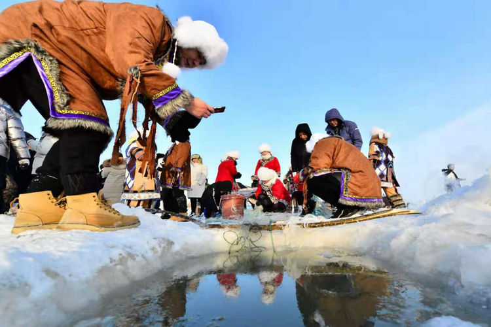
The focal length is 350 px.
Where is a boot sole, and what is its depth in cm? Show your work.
Location: (93, 227)
Opposite edges: (56, 227), (139, 225)
Size in pixels = √((139 - 56)² + (227 - 225)²) = 83 px
True size ≈ 30.5 cm
Depth = focal length · true size / size in pixels = 350 · 30.5 / 83 = 128.6 cm
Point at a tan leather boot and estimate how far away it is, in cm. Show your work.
Location: (93, 215)
Opposite edges: (66, 211), (139, 222)
Size in pixels = √((139 - 66)² + (222 - 211)²) = 74 px
True size ≈ 27.9 cm
Depth = focal length · true size / size in pixels = 350 · 27.9 / 74 = 132.0 cm
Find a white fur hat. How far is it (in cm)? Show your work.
Location: (201, 40)
Opposite edges: (177, 20), (224, 60)
Size in pixels = √((224 - 177)² + (60 - 20)²) = 62 px
True size ≈ 26.5 cm
Depth = focal length · true size / size in pixels = 350 · 26.5 / 62 = 149.6 cm
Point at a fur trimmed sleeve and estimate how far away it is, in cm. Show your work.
Location: (141, 53)
Opposite edges: (120, 6), (172, 113)
Size in pixels = √((172 - 120)² + (113 - 6)²) = 119 px
True size ≈ 44.6 cm
Depth = focal length · true size / size in pixels = 350 · 44.6 / 119 = 131.2 cm
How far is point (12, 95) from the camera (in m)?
1.34
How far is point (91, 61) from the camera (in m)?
1.39
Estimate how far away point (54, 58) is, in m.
1.31
